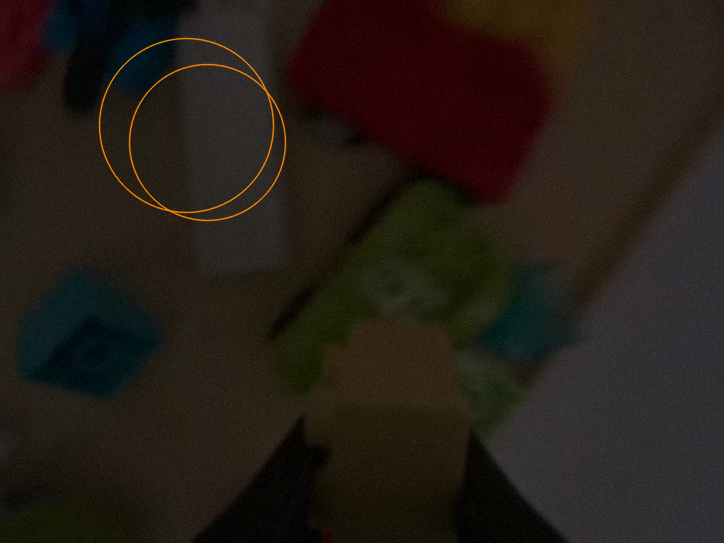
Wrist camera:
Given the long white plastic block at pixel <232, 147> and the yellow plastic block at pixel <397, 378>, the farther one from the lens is the long white plastic block.
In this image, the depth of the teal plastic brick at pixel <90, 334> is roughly 0.155 meters.
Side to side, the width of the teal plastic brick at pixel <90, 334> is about 0.046 meters.
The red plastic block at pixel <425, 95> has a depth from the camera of 0.156 meters.
